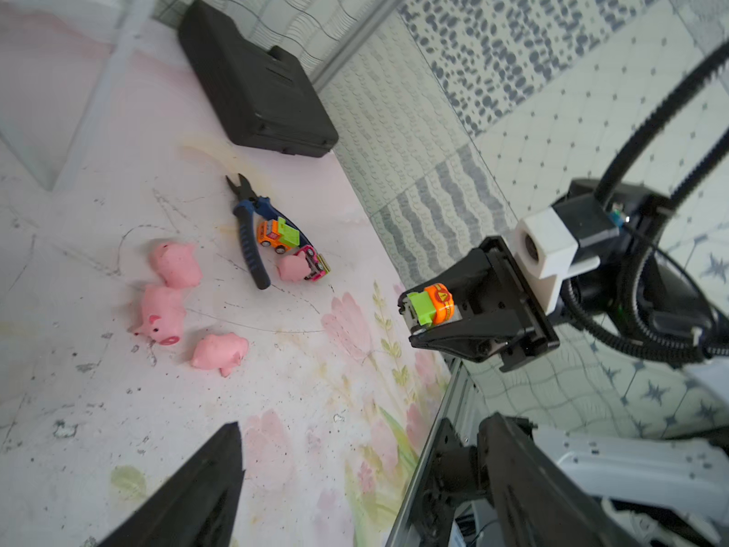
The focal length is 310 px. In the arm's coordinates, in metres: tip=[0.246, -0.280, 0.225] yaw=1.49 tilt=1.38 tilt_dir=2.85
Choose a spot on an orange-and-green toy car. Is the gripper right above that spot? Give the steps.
Orange-and-green toy car: at (438, 303)
Where the gripper would land: (120, 532)
Gap right in the image ≈ 0.091 m
Gap up in the image ≈ 0.116 m
Image right, in the arm's axes = (cos(yaw), sin(yaw)) = (cos(1.49), sin(1.49)) = (0.081, 0.997)
Image up, in the arm's axes = (-sin(yaw), cos(yaw)) = (-0.997, 0.081)
Move = gap right × image right + gap up × image up = 0.091 × (0.081, 0.997) + 0.116 × (-0.997, 0.081) = (-0.108, 0.100) m
New position = tip + move = (0.246, -0.280) + (-0.108, 0.100) = (0.138, -0.180) m
Distance to move = √((-0.108)² + 0.100²) = 0.147 m
Lined up (within 0.02 m)? 0.147 ≥ 0.02, so no
